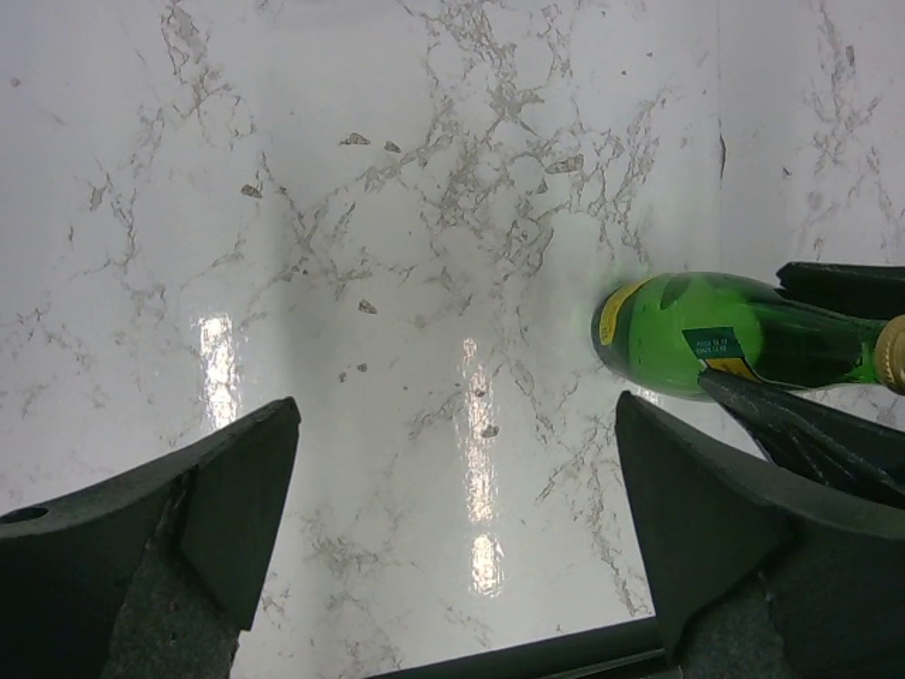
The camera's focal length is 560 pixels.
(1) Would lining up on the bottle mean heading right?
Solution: Yes
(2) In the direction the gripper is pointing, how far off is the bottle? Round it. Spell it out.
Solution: Ten centimetres
